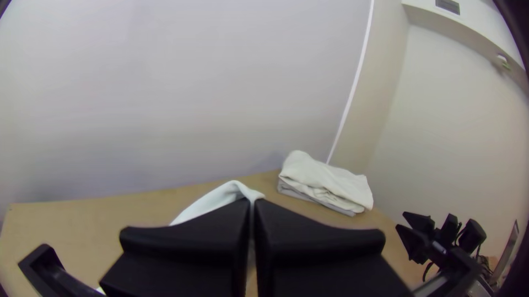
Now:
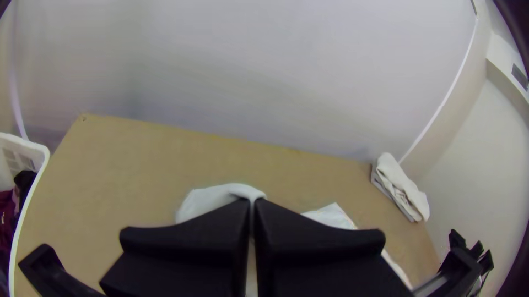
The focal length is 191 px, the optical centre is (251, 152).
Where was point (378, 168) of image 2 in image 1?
[282, 174]
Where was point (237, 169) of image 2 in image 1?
[104, 230]
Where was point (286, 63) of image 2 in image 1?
[129, 108]
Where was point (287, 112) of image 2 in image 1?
[155, 154]
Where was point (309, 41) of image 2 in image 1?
[141, 76]
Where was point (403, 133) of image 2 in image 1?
[320, 119]
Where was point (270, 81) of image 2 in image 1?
[122, 132]
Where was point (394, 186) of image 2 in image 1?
[311, 187]
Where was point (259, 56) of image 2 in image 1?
[102, 113]
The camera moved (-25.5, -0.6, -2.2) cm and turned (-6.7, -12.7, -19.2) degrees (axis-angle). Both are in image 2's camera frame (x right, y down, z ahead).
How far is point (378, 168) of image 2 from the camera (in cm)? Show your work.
In image 1: (282, 174)
Lens distortion: too large to triangulate
Depth by eye ≈ 56.1 cm
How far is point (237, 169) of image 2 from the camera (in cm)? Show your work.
In image 1: (104, 230)
Lens distortion: too large to triangulate
Depth by eye ≈ 40.4 cm
